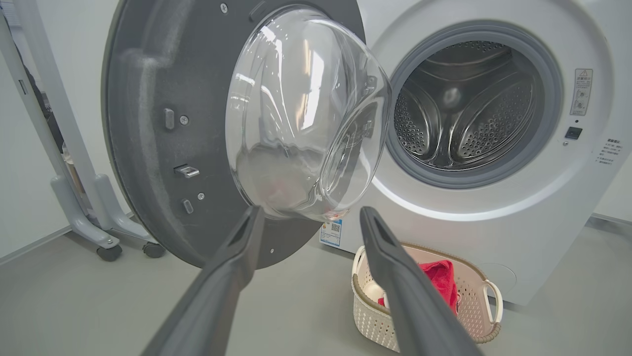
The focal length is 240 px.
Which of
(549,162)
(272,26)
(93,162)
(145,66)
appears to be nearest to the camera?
(145,66)

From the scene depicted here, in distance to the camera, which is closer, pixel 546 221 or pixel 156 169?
pixel 156 169

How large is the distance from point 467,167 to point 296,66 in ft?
1.535

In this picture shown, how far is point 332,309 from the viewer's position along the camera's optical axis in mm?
579

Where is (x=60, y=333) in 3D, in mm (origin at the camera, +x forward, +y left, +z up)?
(424, 489, -277)

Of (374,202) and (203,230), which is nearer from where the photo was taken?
(203,230)

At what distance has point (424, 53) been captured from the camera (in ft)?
1.570

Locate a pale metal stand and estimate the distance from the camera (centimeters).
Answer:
[83, 223], 67.2 centimeters

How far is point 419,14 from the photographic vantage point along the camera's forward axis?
17.27 inches

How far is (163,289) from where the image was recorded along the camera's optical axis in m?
0.553

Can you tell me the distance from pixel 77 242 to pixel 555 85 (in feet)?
3.718

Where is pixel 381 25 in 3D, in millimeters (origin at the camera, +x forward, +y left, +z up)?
(465, -126, 320)

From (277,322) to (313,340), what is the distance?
8.9cm

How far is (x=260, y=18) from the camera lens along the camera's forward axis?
223 millimetres

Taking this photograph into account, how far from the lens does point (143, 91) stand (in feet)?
0.538

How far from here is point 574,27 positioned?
354mm

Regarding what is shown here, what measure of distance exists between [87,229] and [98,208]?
0.066 m

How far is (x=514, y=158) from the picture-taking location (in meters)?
0.479
